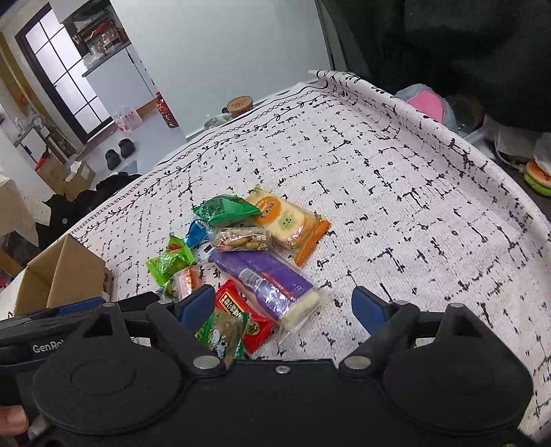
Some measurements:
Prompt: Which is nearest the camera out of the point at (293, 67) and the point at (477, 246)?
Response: point at (477, 246)

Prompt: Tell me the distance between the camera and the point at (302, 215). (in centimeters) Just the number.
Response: 23.3

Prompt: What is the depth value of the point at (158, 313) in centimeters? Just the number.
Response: 8.1

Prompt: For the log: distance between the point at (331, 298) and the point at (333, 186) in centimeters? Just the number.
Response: 11.9

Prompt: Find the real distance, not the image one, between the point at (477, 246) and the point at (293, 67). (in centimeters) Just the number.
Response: 136.2

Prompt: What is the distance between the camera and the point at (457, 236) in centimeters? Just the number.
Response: 18.3

